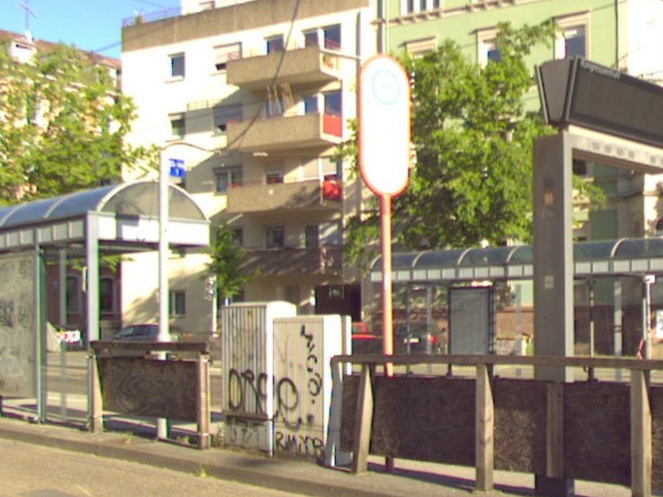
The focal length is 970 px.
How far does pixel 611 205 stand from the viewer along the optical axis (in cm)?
3475

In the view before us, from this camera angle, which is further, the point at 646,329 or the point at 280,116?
the point at 280,116

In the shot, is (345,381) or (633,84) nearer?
(633,84)

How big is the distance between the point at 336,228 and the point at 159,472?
3298 centimetres

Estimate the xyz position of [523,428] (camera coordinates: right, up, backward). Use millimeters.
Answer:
(1420, -1292, -6980)

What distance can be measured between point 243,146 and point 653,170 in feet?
119

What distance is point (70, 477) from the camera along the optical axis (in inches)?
379

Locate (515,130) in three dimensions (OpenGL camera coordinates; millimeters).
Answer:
(6564, 4056, -33965)

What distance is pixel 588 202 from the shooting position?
116 feet

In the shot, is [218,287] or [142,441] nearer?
[142,441]

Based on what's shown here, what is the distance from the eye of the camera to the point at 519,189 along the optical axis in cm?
2993

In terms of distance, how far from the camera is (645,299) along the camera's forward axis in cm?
1942

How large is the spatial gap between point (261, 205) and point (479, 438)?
3592cm

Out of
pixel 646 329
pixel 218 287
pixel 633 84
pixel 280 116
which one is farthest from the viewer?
pixel 280 116

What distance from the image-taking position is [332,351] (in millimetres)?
8845

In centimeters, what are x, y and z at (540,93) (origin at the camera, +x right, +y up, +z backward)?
(158, 114, -720)

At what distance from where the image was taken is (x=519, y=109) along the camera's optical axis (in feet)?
110

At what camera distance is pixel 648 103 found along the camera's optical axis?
762 centimetres

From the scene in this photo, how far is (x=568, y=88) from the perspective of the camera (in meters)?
7.07

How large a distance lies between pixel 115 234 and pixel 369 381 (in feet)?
16.6

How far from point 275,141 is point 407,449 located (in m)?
35.2

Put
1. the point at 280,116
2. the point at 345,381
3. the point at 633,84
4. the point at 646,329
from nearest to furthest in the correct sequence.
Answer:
the point at 633,84 → the point at 345,381 → the point at 646,329 → the point at 280,116

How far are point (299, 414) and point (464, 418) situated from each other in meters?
2.03
